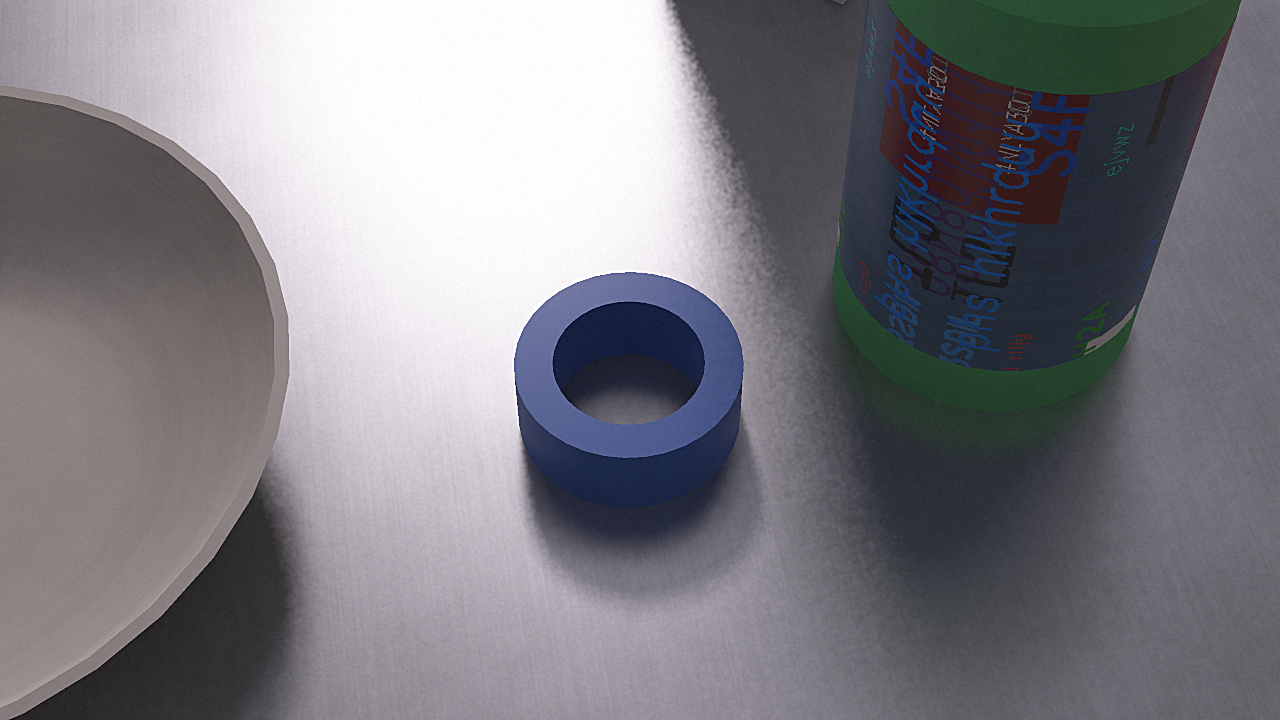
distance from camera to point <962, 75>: 0.347 meters
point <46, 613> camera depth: 0.385 meters
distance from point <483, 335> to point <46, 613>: 0.111 meters
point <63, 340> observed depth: 0.428 meters
